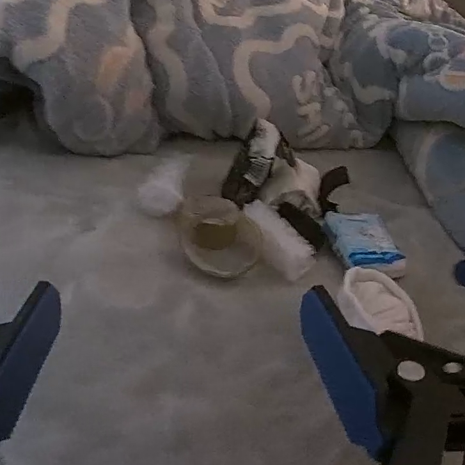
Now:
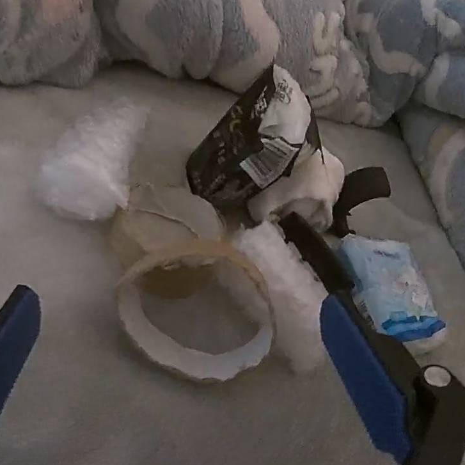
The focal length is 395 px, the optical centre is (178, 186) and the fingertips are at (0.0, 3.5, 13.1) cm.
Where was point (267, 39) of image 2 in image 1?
[260, 102]
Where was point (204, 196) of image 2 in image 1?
[229, 198]
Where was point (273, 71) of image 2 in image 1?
[257, 122]
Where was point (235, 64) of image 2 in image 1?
[244, 123]
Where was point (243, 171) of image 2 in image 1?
[246, 179]
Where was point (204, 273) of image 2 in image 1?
[228, 233]
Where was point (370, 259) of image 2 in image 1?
[341, 222]
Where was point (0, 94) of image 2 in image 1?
[103, 162]
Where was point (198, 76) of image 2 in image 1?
[225, 135]
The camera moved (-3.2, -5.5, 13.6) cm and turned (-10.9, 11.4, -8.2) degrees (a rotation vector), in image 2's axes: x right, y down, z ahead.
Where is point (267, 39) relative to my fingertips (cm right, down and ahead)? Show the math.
In image 1: (260, 102)
Lens distortion: significant, but it mostly cancels in the depth
Without the rotation = (260, 102) rotated by (10.9, -11.4, 8.2) degrees = (200, 30)
Parallax in x = 200 - 267 = -67 px
Pixels from centre = 200 - 178 = 22 px
Depth = (focal length * move right - pixels from centre * move ahead) / parallax = (395 * (-3.2) - 22 * 13.6) / (-67) = (-1264 - 299.2) / (-67) = -1563.2 / (-67) = 23.3 cm
Right of the camera ≈ 5.6 cm
Down from the camera ≈ -9.2 cm
Offset = (right, down, depth) - fingertips = (5.6, -9.2, 23.3) - (0.0, 3.5, 13.1) = (5.6, -12.7, 10.2) cm
If I closed now, would that point be between the fingertips? no
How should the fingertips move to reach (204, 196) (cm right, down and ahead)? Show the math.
In image 1: (229, 198)
Lens distortion: small
Without the rotation = (229, 198) rotated by (10.9, -11.4, 8.2) degrees = (153, 124)
Parallax in y = 124 - 196 = -72 px
Pixels from centre = 124 - 186 = -62 px
Depth = (focal length * move down - pixels from centre * move ahead) / parallax = (395 * (-5.5) - (-62) * 13.6) / (-72) = (-2172.5 - (-843.2)) / (-72) = -1329.3 / (-72) = 18.5 cm
Right of the camera = (x - centre x) * depth / focal length = (204 - 178) * 18.5 / 395 = 1.2 cm
Down from the camera = (y - centre y) * depth / focal length = (196 - 186) * 18.5 / 395 = 0.5 cm
Offset = (right, down, depth) - fingertips = (1.2, 0.5, 18.5) - (0.0, 3.5, 13.1) = (1.2, -3.0, 5.4) cm
If I closed now, would that point be between the fingertips? no
